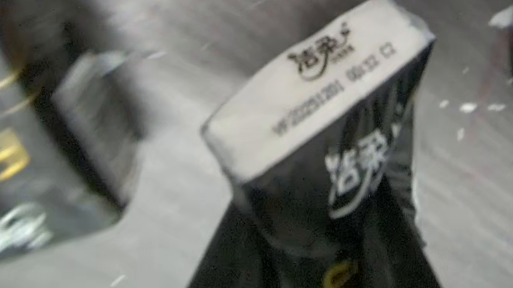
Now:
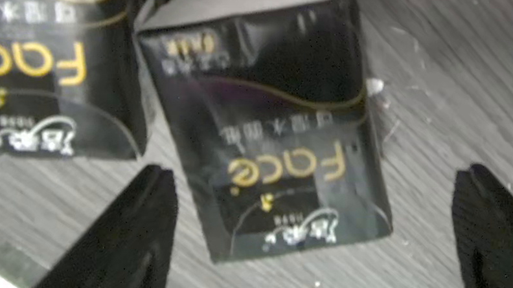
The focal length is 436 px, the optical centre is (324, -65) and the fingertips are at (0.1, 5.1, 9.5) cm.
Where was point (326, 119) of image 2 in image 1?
out of view
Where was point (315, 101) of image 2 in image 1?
out of view
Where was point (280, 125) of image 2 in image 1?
out of view
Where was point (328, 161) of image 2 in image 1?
[0, 156]
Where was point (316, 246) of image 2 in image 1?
[24, 254]
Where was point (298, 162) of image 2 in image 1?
out of view
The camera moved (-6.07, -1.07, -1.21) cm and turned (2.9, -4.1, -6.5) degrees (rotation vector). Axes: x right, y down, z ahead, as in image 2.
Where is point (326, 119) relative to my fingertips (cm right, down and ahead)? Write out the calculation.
Match in image 1: out of view, so can't triangulate
Depth by eye ≈ 9.3 cm
Right of the camera ≈ 0.0 cm
Down from the camera ≈ 3.7 cm
From the fingertips = (right, down, depth) − fingertips = (0.0, 3.7, 9.3) − (0.1, 5.1, 9.5) = (-0.1, -1.4, -0.2) cm
If I closed now, would that point be between the fingertips? maybe
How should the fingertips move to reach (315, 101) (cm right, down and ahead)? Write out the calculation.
Match in image 1: out of view, so can't triangulate
Depth by eye ≈ 9.1 cm
Right of the camera ≈ -0.2 cm
Down from the camera ≈ 3.2 cm
From the fingertips = (right, down, depth) − fingertips = (-0.2, 3.2, 9.1) − (0.1, 5.1, 9.5) = (-0.3, -1.9, -0.4) cm
If I closed now, would that point be between the fingertips? no
